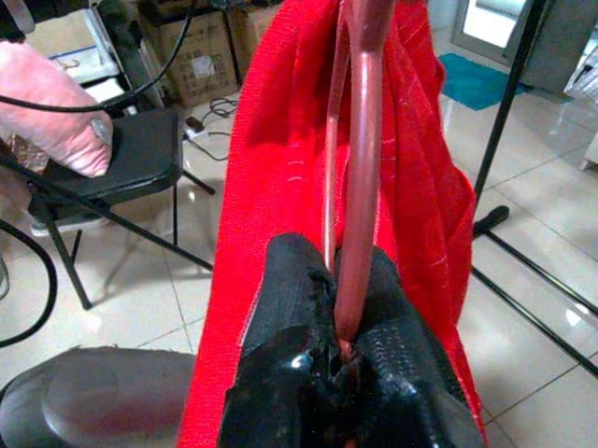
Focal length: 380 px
Operator: Would you say the point at (282, 296) is behind the point at (315, 105), depth-wise, from the camera's view? True or false?
Robot: false
Operator: Would you say the point at (426, 193) is behind the point at (573, 253), depth-wise, from the camera's view? True or false?
Robot: false
Operator: Would you say the point at (106, 206) is behind the point at (129, 313), depth-wise, from the camera's view? True or false?
Robot: false
Operator: Camera distance of the point at (297, 291) (cm)?
Robot: 6.4 cm
Operator: Checking: how far is the point at (129, 313) from the point at (282, 296) (cm)?
Robot: 115.7 cm
